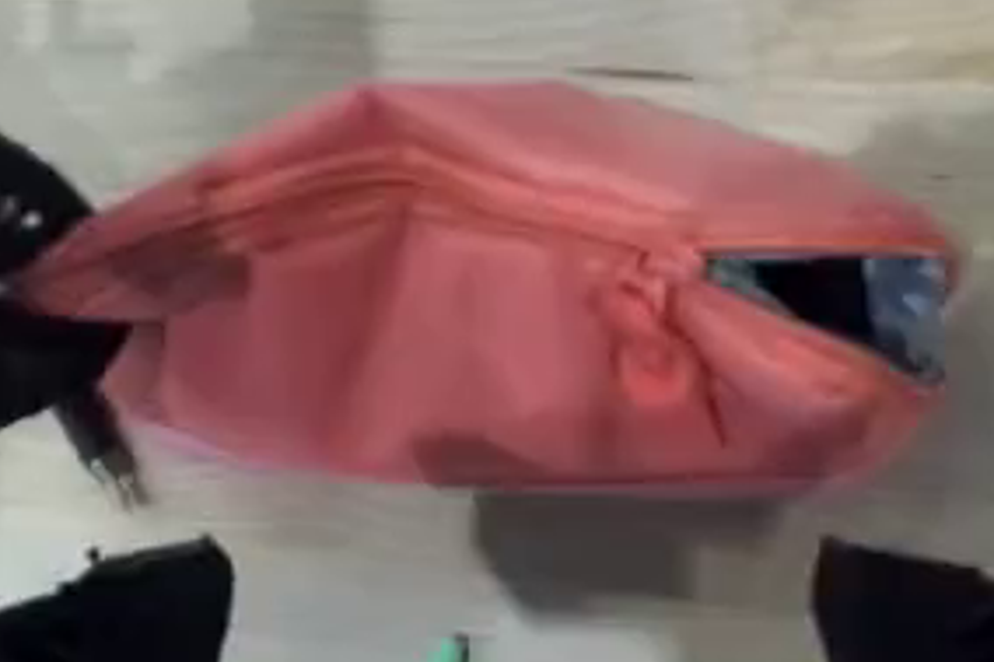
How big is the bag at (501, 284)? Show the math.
Physical size ≈ 20.3 cm
Opposite edges: (30, 274), (950, 295)
Size in pixels = sqrt((950 - 30)^2 + (295 - 274)^2) = 920 px
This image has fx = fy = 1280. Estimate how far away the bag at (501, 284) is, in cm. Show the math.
Depth = focal length * physical size / size in pixels = 1280 * 20.3 / 920 = 28.2 cm
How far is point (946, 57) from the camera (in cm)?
30.9
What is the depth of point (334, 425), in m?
0.31
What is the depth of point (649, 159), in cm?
26.4
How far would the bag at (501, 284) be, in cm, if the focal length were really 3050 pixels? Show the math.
Depth = focal length * physical size / size in pixels = 3050 * 20.3 / 920 = 67.3 cm
